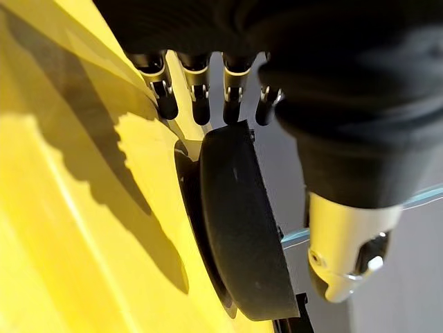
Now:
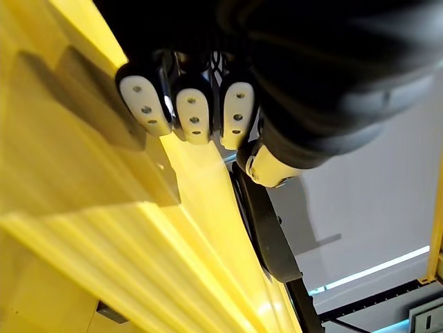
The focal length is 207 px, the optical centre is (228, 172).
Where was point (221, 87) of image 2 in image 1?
moved
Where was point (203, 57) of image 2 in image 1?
on the gripper
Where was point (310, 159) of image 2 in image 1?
on the gripper
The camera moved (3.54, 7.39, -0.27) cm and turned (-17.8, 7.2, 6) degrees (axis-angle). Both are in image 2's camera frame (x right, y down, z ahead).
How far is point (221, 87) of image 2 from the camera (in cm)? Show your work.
Match in image 1: it moved, so can't triangulate
Estimated depth ≈ 7.5 cm
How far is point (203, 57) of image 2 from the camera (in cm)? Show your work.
Match in image 1: it moves with the camera, so can't triangulate
Estimated depth ≈ 7.3 cm
